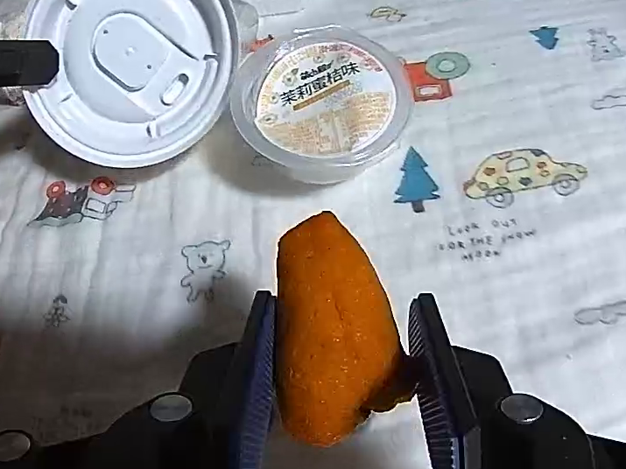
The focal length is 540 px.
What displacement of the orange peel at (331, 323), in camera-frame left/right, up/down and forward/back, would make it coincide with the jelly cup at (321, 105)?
0.005 m to the left / 0.059 m up / 0.089 m forward
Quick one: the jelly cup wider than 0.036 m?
yep
